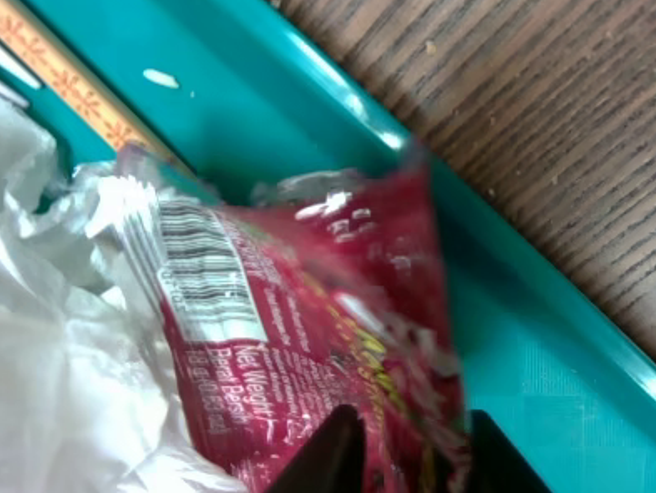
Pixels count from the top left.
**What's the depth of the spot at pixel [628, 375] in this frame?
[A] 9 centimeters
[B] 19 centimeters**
A

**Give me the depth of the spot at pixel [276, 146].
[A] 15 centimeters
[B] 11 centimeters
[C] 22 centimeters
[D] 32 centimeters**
B

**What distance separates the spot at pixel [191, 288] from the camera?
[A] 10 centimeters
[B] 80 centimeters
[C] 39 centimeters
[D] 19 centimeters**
A

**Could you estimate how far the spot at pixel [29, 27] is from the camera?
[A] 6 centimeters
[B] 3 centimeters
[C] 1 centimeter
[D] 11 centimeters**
D

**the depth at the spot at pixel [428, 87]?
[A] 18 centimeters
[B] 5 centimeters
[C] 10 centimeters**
C

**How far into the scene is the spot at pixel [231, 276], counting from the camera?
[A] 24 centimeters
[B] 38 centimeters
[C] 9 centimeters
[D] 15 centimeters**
C

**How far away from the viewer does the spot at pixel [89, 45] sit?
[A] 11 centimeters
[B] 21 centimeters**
A

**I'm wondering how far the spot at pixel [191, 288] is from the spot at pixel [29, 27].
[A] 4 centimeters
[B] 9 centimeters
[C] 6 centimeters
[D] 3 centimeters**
C

